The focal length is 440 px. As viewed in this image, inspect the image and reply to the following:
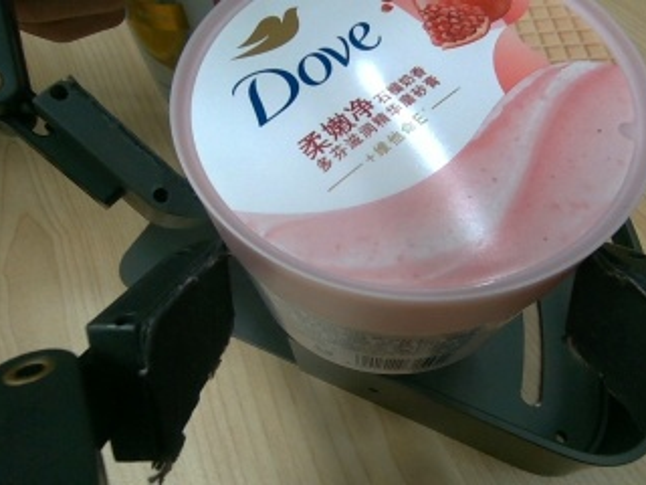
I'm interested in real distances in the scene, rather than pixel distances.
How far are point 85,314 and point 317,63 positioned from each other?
0.174 m

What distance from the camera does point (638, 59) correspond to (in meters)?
0.073

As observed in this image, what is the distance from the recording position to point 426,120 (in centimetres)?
7.2

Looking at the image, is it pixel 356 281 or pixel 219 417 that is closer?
pixel 356 281

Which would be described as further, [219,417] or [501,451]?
[219,417]

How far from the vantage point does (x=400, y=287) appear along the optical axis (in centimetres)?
6.1

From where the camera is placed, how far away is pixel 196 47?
83mm

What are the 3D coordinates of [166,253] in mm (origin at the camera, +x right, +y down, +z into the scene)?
(-74, 5, 214)

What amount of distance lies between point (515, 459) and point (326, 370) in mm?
75

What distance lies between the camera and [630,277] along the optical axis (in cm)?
6.8

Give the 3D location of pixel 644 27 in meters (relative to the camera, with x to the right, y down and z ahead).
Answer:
(0.230, -0.154, 0.295)

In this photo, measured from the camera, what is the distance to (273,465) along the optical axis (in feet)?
0.543

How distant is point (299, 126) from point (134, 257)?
0.546 feet

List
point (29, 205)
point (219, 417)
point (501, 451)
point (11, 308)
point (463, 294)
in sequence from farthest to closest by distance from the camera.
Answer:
point (29, 205), point (11, 308), point (219, 417), point (501, 451), point (463, 294)

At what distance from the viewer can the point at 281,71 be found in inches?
3.12

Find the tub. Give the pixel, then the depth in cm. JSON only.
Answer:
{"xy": [414, 160], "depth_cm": 6.9}

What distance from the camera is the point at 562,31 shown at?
0.253 ft

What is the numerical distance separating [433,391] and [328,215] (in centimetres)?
9.4
